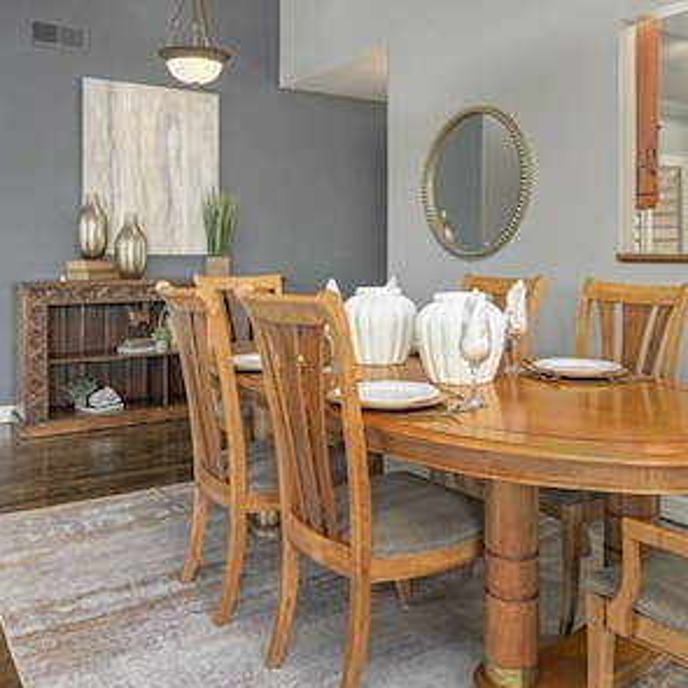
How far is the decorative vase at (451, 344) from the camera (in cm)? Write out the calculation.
Edge pixels: (462, 291), (462, 387)
Actual size ≈ 27.7 cm
Size in the image = 387 - 291 = 96 px
Focal length ≈ 750 px
Depth = focal length × actual size / size in the image = 750 × 27.7 / 96 = 216.4 cm
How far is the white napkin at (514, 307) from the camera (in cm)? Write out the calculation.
Edge pixels: (517, 280), (519, 336)
Actual size ≈ 17.4 cm
Size in the image = √((519 - 517)² + (336 - 280)²) = 56 px
Depth = focal length × actual size / size in the image = 750 × 17.4 / 56 = 233.0 cm
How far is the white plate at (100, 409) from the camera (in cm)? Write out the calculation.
Edge pixels: (75, 409), (124, 408)
Actual size ≈ 31.8 cm
Size in the image = √((124 - 75)² + (409 - 408)²) = 49 px
Depth = focal length × actual size / size in the image = 750 × 31.8 / 49 = 486.7 cm
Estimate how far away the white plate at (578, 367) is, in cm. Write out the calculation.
Edge pixels: (531, 368), (625, 368)
Actual size ≈ 29.2 cm
Size in the image = 625 - 531 = 94 px
Depth = focal length × actual size / size in the image = 750 × 29.2 / 94 = 233.0 cm
